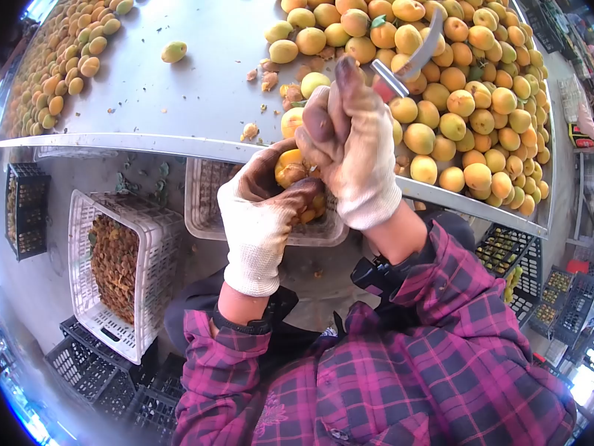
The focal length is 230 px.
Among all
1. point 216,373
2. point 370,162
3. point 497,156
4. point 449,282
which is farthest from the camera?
point 497,156

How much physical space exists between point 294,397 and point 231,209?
0.223 meters

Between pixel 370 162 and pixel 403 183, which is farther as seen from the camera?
pixel 403 183

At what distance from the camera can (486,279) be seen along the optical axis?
192 mm

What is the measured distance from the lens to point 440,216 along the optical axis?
11.07 inches

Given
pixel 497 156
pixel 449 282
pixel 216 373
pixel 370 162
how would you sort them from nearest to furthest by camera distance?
1. pixel 370 162
2. pixel 449 282
3. pixel 216 373
4. pixel 497 156

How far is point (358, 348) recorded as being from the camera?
0.833 feet

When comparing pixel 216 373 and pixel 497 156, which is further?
pixel 497 156

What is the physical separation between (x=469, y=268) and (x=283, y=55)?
38.7 cm

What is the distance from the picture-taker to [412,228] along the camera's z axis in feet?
0.634

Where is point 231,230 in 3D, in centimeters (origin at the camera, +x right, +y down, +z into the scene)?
(-6.1, 0.7, 20.8)

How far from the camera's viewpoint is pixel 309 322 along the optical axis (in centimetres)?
80.6

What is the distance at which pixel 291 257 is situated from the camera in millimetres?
796

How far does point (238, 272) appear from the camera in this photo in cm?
20.6

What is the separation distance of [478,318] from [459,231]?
0.128 metres

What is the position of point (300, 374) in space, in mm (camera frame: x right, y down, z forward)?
(3, 198, 250)

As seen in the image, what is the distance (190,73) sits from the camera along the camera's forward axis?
1.008ft

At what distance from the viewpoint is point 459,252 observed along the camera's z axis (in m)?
0.203

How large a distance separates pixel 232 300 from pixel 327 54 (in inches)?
14.99

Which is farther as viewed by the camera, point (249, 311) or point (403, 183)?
point (403, 183)

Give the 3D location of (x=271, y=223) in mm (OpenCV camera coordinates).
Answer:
(-22, 1, 198)

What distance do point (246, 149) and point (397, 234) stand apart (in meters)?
0.207

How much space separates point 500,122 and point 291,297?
0.472 m
